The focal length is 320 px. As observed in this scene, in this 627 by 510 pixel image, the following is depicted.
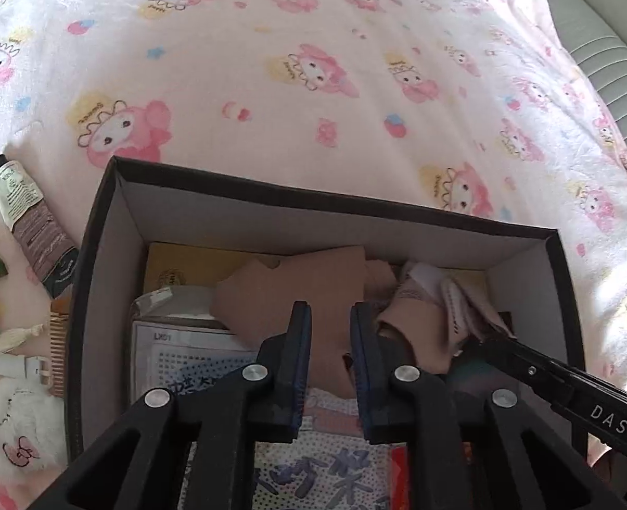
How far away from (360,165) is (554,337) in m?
0.217

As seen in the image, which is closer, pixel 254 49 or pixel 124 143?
pixel 124 143

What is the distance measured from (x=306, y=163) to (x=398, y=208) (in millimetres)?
114

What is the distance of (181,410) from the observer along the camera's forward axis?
0.070 meters

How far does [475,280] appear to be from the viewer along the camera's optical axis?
0.820 ft

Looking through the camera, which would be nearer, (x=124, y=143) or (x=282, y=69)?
(x=124, y=143)

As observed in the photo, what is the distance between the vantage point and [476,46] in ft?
1.529

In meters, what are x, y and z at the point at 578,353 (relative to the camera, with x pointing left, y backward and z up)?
(-0.181, -0.157, -0.073)

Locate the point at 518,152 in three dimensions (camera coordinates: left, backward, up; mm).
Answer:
(-294, -375, 142)

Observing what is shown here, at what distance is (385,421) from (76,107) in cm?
28.7

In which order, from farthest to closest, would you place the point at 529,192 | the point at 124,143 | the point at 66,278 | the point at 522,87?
1. the point at 522,87
2. the point at 529,192
3. the point at 124,143
4. the point at 66,278

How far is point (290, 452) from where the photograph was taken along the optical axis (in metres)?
0.149

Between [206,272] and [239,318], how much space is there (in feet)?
0.130

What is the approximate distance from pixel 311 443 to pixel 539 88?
65.8cm

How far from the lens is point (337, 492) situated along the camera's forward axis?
14.7 centimetres

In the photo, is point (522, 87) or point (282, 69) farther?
point (522, 87)

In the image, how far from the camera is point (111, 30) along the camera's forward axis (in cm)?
21.3

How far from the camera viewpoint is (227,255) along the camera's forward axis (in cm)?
20.0

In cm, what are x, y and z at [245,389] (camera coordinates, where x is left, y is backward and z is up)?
(1.7, -7.4, -3.4)

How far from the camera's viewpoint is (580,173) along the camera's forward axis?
0.360m

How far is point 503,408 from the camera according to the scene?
6.2cm

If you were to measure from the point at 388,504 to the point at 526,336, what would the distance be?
162 millimetres

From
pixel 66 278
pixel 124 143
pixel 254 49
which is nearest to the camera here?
pixel 66 278
